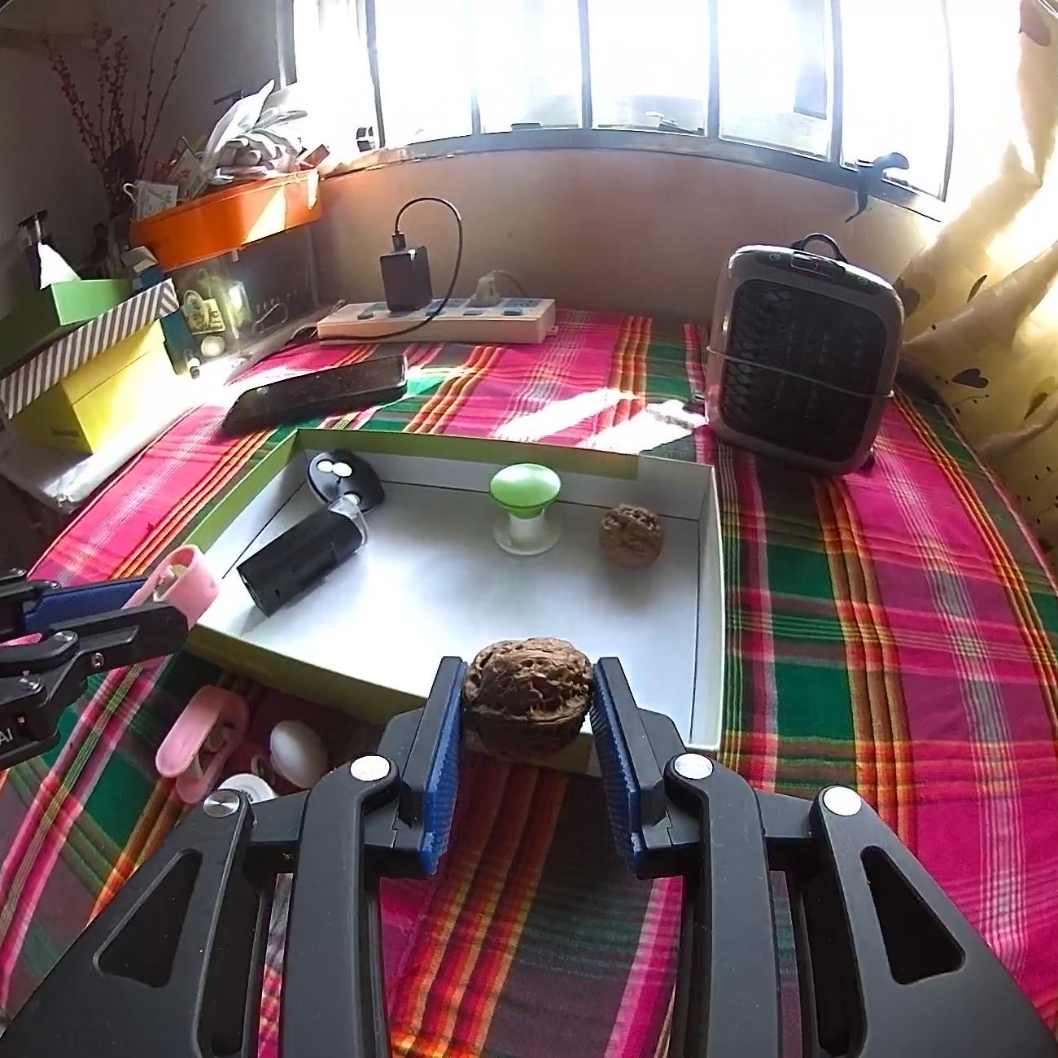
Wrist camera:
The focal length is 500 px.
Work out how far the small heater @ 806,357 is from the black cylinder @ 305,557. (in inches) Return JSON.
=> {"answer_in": 11.3}
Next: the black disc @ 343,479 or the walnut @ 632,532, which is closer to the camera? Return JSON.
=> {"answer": "walnut"}
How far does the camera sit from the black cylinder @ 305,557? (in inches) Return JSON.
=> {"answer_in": 8.5}
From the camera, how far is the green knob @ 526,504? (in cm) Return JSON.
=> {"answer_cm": 22.1}
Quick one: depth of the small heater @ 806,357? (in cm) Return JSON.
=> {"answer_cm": 24.1}
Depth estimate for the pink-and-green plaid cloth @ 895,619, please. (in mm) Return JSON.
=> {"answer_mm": 199}
